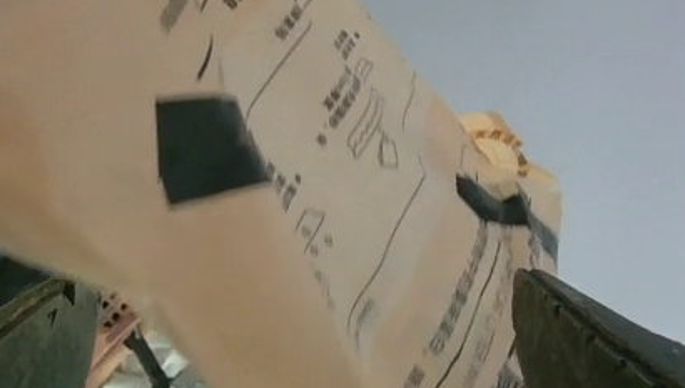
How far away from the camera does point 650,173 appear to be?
0.849 m

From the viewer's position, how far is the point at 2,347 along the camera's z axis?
0.099m

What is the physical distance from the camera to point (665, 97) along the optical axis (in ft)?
2.686

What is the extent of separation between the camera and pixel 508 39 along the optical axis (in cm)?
83.6

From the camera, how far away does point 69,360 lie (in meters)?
0.128

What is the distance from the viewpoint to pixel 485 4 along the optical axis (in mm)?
828

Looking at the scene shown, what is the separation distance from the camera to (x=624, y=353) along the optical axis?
10.0cm

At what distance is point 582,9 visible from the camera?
80.7cm

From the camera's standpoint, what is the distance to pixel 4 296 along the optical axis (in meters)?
0.834
